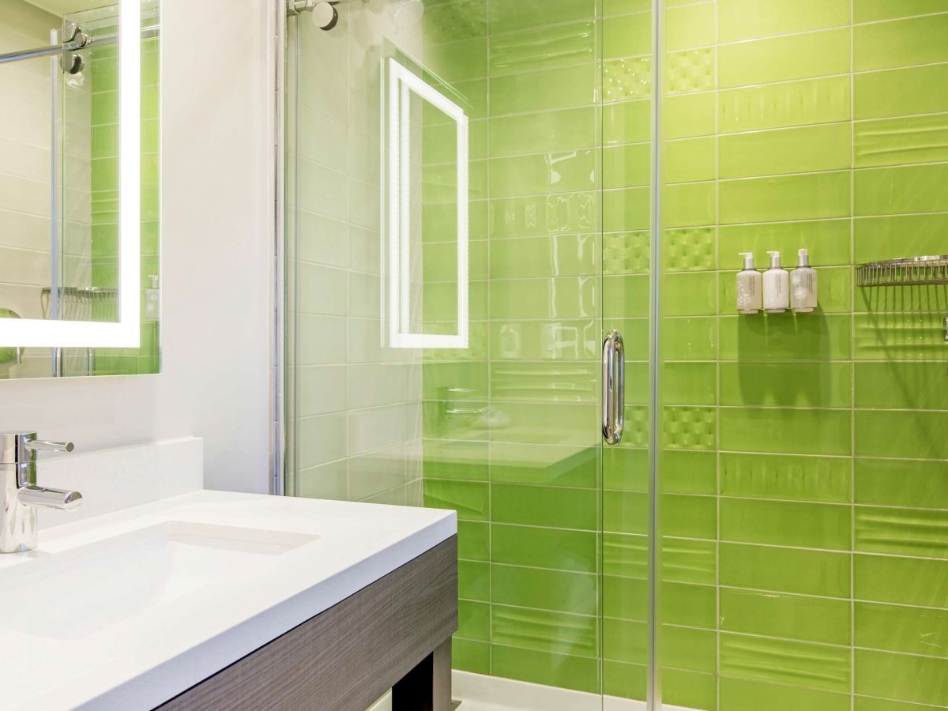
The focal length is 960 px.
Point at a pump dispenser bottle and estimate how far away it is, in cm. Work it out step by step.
Position in the image: (749, 286)
Endpoints: (748, 252), (750, 313)
Span in the image = sqrt((750 - 748)^2 + (313 - 252)^2) = 61 px
Real span ≈ 16.7 cm
Distance from the camera = focal length * real span / span in the image = 960 * 16.7 / 61 = 262.8 cm
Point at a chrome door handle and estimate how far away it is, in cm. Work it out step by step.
Position in the image: (613, 387)
Endpoints: (612, 444), (613, 329)
Span in the image = sqrt((613 - 612)^2 + (444 - 329)^2) = 115 px
Real span ≈ 25.3 cm
Distance from the camera = focal length * real span / span in the image = 960 * 25.3 / 115 = 211.2 cm
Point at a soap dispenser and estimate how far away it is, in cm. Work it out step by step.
Position in the image: (776, 286)
Endpoints: (776, 252), (776, 313)
Span in the image = 313 - 252 = 61 px
Real span ≈ 16.4 cm
Distance from the camera = focal length * real span / span in the image = 960 * 16.4 / 61 = 258.1 cm
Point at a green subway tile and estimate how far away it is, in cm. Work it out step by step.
Position in the image: (785, 477)
Endpoints: (720, 473), (848, 480)
Span in the image = sqrt((848 - 720)^2 + (480 - 473)^2) = 128 px
Real span ≈ 35.7 cm
Distance from the camera = focal length * real span / span in the image = 960 * 35.7 / 128 = 267.8 cm
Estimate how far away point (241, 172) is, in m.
2.222
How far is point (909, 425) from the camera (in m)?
2.577
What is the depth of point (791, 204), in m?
2.659
